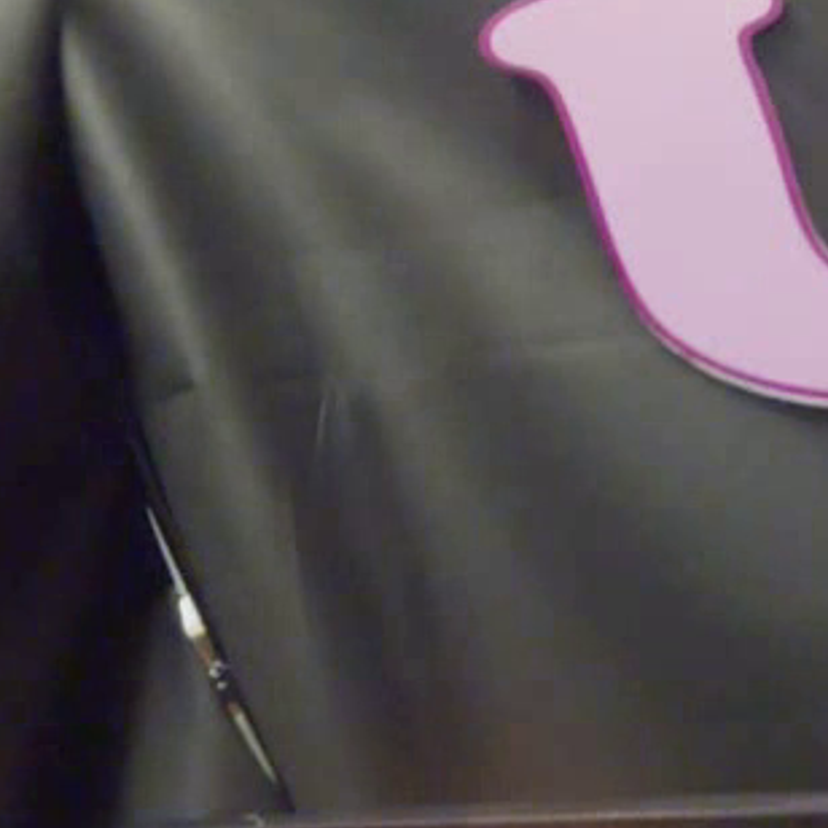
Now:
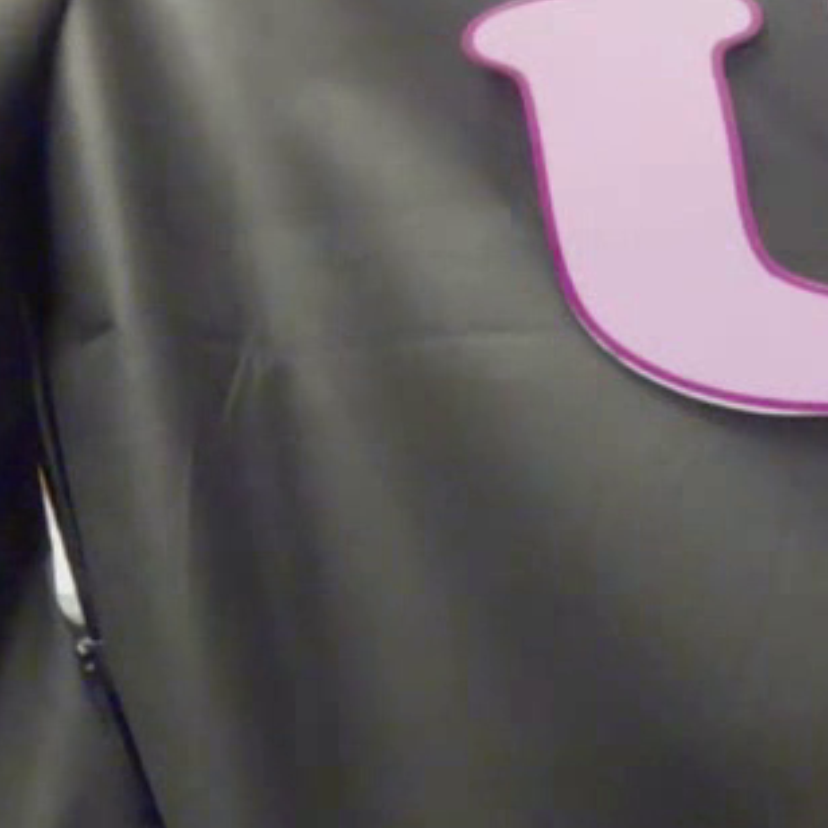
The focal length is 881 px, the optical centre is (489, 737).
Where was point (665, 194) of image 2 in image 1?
[715, 202]
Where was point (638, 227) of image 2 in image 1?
[700, 225]
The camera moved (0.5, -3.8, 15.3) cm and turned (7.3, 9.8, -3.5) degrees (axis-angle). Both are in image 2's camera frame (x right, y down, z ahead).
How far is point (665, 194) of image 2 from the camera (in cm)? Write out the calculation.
In image 1: (715, 202)
Lens distortion: too large to triangulate
Depth by eye ≈ 23.4 cm
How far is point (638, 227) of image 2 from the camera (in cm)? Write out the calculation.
In image 1: (700, 225)
Lens distortion: too large to triangulate
Depth by eye ≈ 24.3 cm
